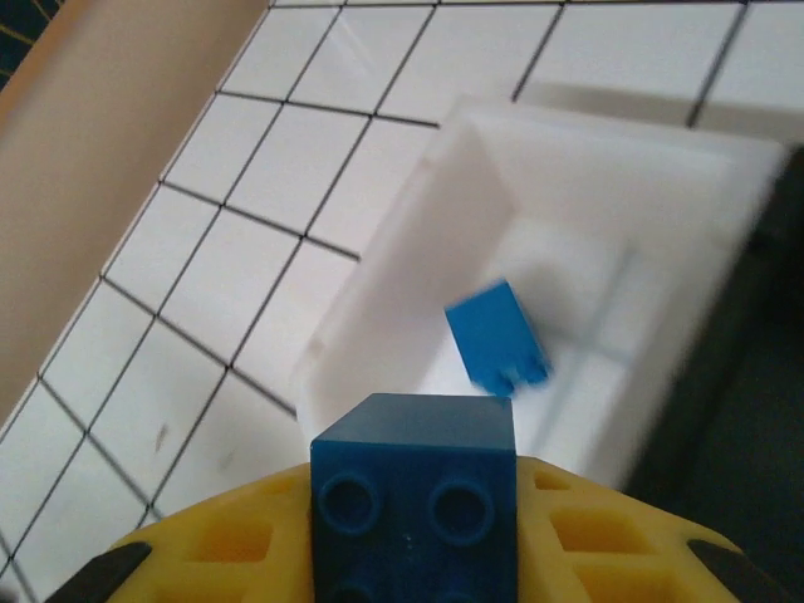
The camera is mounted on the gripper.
1. Would the lighter blue lego at <496, 337> make it through a 20 millimetres-wide passage?
No
2. Whats the length of the lighter blue lego at <496, 337>
Around 48 millimetres
3. how far away is the dark blue lego at <415, 483> from the camera in this shot
Around 65 millimetres
